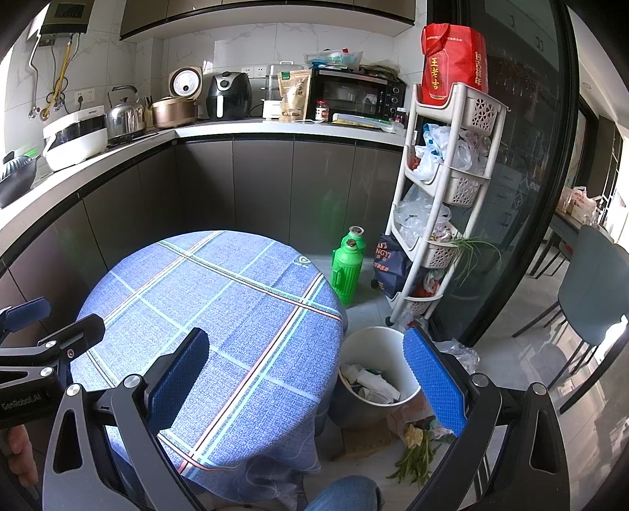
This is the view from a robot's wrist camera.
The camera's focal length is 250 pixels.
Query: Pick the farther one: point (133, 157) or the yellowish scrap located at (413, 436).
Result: point (133, 157)
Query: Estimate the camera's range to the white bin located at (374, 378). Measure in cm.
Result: roughly 53.4 centimetres
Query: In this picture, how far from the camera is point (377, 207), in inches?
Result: roughly 51.4 inches
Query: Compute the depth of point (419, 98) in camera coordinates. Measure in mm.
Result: roughly 759 millimetres
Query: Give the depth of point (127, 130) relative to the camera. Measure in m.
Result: roughly 0.843 metres
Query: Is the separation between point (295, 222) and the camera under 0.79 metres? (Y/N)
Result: N
